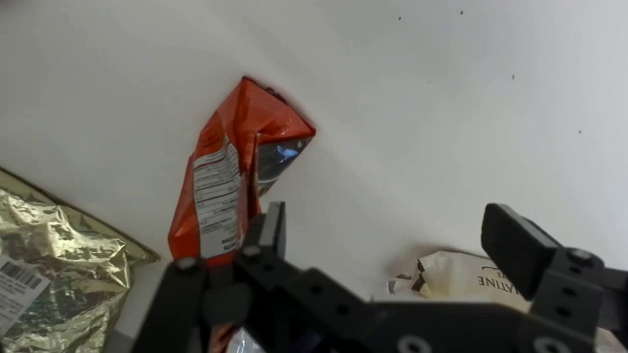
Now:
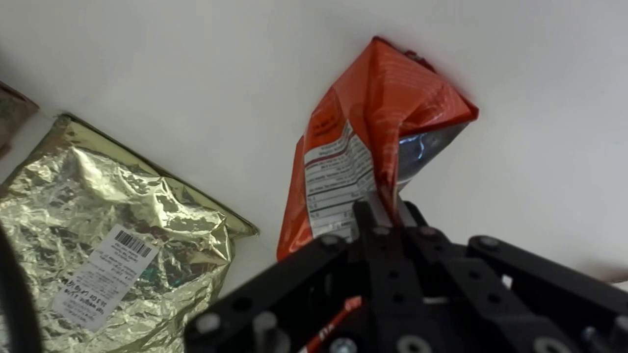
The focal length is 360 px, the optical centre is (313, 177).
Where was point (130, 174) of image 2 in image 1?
[22, 203]
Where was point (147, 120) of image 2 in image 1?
[47, 147]
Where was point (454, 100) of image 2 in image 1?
[297, 121]
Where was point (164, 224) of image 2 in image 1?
[57, 254]
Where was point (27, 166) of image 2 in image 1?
out of view
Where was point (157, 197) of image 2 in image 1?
[51, 226]
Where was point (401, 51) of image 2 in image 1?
[262, 87]
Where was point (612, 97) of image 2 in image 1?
[393, 121]
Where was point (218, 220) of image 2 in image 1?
[117, 247]
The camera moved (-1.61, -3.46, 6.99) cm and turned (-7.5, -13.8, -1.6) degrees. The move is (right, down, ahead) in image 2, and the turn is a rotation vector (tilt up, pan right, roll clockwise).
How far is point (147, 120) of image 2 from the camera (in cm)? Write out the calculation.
Same point in image 1: (47, 147)
Lens distortion: small
Without the rotation = (47, 147) rotated by (7.5, 13.8, 1.6) degrees = (161, 100)
Shift in y = 100 - 120 = -20 px
Pixels from centre = 100 - 177 = -77 px
Depth = (focal length * move down - pixels from centre * move ahead) / shift = (360 * (-3.46) - (-77) * 6.99) / (-20) = (-1245.6 - (-538.23)) / (-20) = -707.37 / (-20) = 35.4 cm
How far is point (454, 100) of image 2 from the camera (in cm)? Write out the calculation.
Same point in image 1: (297, 121)
Lens distortion: small
Without the rotation = (297, 121) rotated by (7.5, 13.8, 1.6) degrees = (388, 70)
Shift in x = 388 - 454 = -66 px
Pixels from centre = 388 - 313 = 75 px
Depth = (focal length * move right - pixels from centre * move ahead) / shift = (360 * (-1.61) - 75 * 6.99) / (-66) = (-579.6 - 524.25) / (-66) = -1103.85 / (-66) = 16.7 cm
